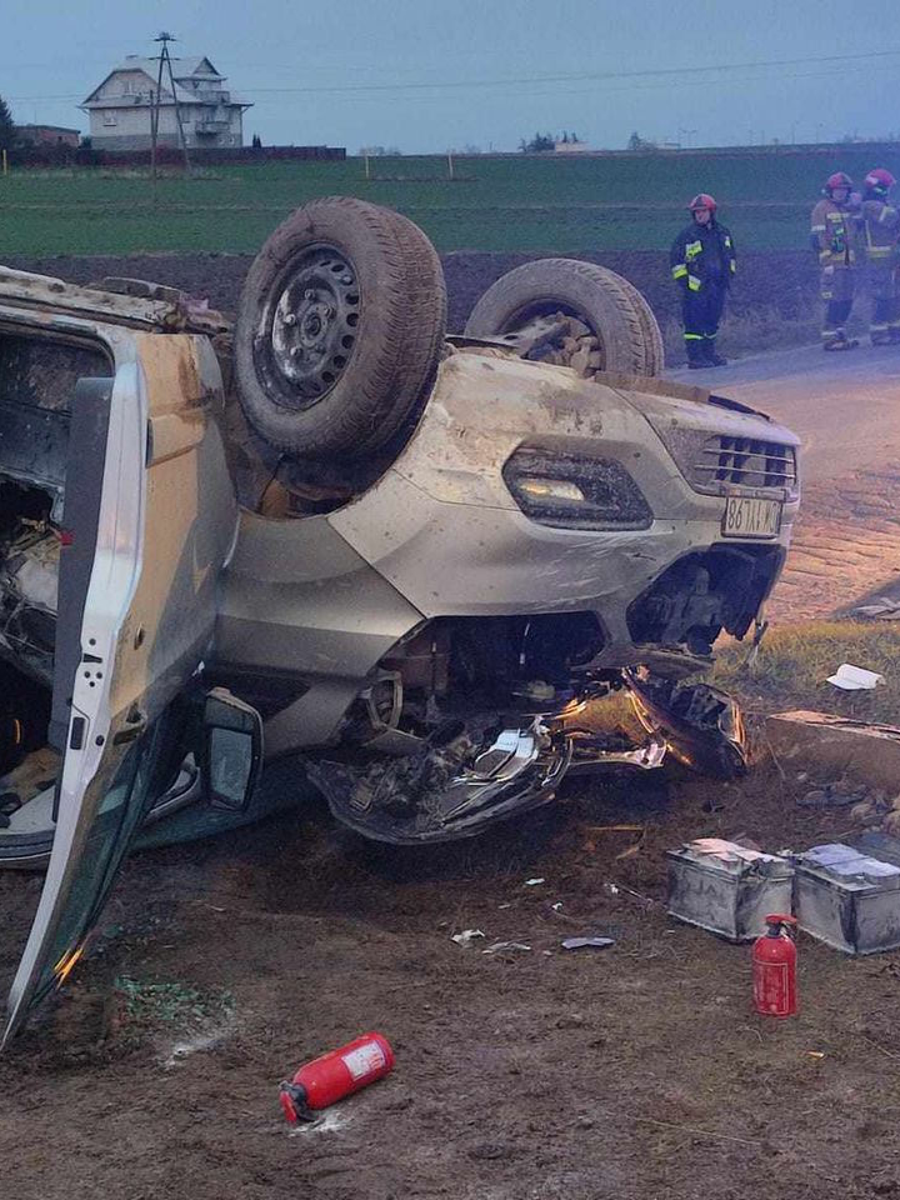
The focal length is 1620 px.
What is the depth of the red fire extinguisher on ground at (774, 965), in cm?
372.1
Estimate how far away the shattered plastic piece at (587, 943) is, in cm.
421.1
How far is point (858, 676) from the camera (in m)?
6.277
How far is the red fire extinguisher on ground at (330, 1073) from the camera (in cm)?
330.1
